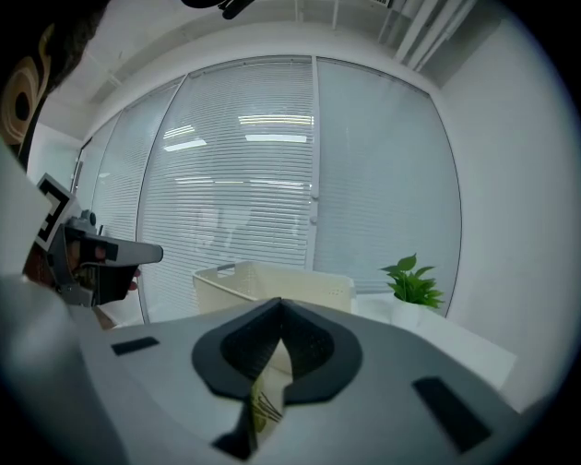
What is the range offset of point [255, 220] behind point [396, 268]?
around 0.250 m
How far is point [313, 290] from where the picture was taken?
around 0.405 m
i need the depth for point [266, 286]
around 0.463 m
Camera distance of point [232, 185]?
around 0.618 m
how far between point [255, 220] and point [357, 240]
around 0.468 m
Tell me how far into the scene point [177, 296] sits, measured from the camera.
around 0.611 m
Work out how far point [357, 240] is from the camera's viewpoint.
around 0.596 m
